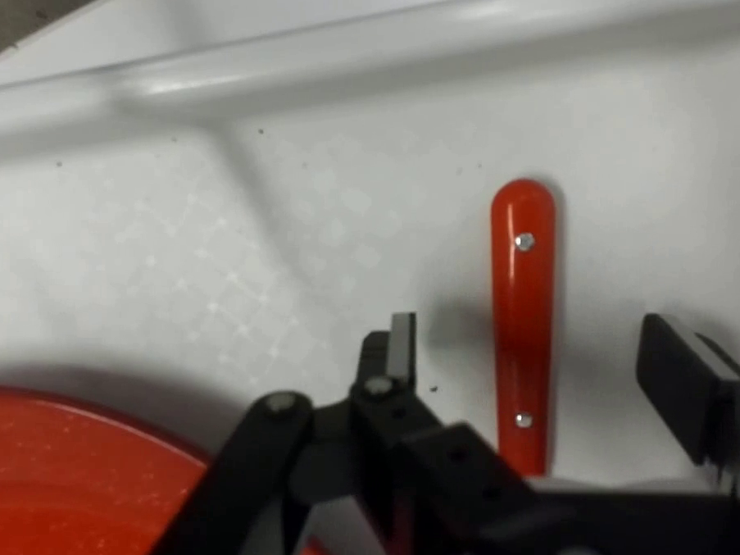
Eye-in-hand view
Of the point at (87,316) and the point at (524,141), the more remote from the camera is the point at (87,316).
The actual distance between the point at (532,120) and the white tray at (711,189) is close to 55 mm.
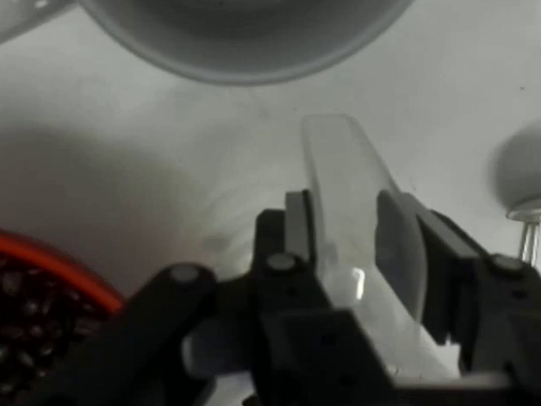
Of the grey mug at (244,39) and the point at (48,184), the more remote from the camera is the point at (48,184).
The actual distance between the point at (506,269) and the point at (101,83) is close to 152 mm.
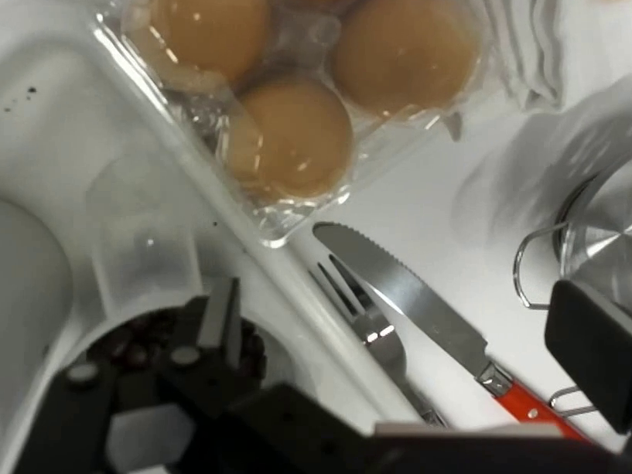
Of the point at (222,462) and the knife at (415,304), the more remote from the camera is the knife at (415,304).
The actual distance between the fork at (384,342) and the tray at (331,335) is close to 38 mm.
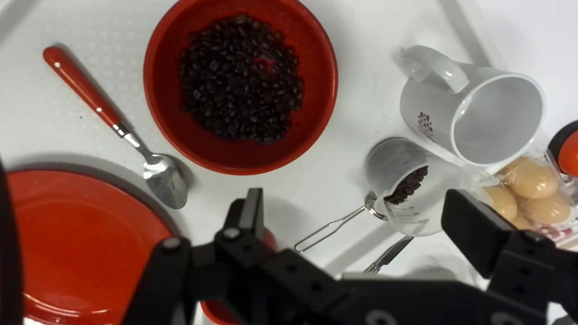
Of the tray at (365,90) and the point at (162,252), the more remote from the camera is the tray at (365,90).
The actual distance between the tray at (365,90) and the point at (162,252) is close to 303 mm.
